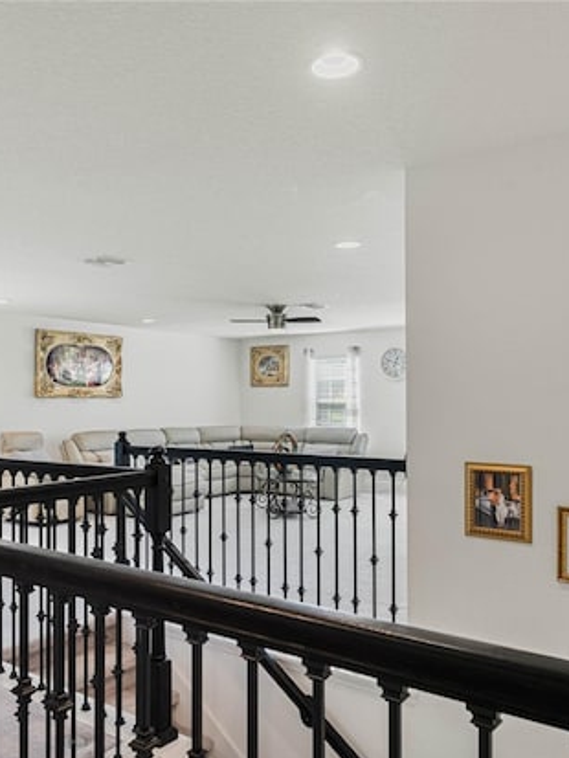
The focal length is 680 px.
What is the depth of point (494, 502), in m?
2.799
